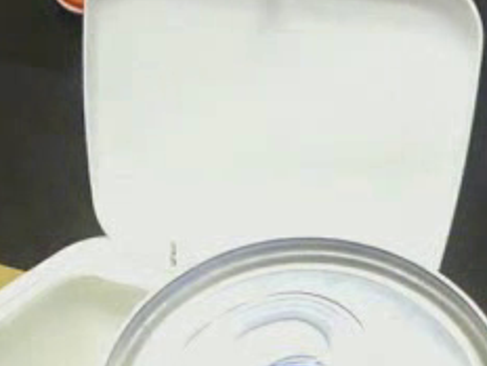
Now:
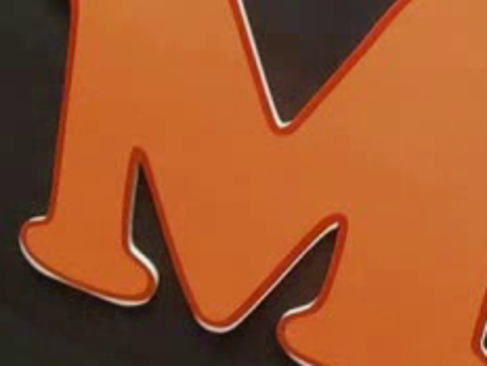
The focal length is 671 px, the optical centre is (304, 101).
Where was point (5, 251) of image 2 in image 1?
[38, 6]
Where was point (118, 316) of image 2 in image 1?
hidden
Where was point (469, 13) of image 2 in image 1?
out of view
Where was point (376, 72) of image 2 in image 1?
out of view
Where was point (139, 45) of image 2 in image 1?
out of view
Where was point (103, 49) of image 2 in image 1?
out of view
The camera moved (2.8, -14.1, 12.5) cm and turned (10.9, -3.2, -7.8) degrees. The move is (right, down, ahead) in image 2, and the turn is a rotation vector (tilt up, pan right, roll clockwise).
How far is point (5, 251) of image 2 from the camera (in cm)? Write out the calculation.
Match in image 1: (38, 6)
Lens distortion: too large to triangulate
Estimated depth ≈ 46.3 cm
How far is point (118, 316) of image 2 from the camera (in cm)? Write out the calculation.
Match in image 1: hidden, so can't triangulate
Estimated depth ≈ 43.8 cm
